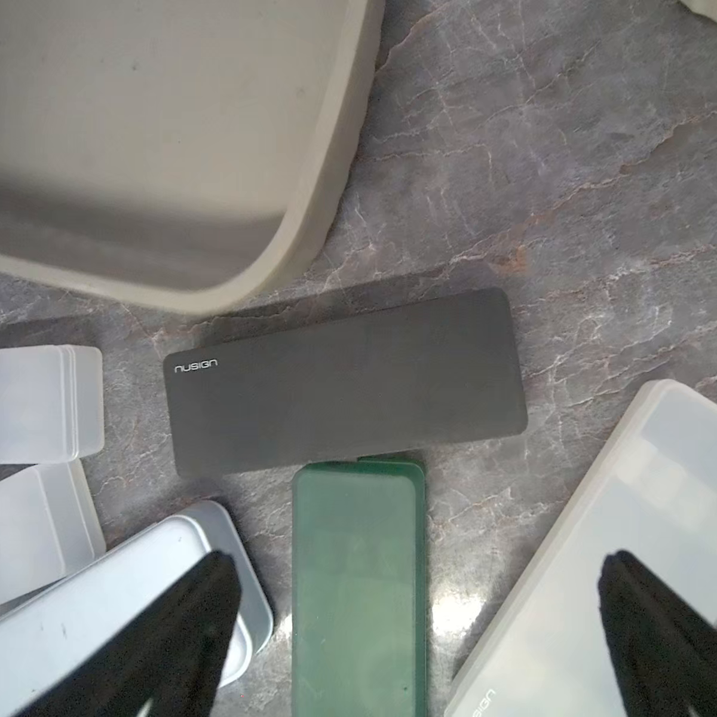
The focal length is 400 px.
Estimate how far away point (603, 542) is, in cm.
18.8
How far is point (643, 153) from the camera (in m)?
0.206
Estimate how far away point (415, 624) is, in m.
0.195
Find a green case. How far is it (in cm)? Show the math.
Position in the image: (358, 590)
Opposite edges: (291, 586), (428, 586)
Size in the image = 428 − 291 = 137 px
Real size ≈ 7.0 cm
Depth = focal length × real size ÷ size in the image = 400 × 7.0 ÷ 137 = 20.4 cm
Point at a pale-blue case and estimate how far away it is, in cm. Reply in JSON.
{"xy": [104, 608], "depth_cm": 22.2}
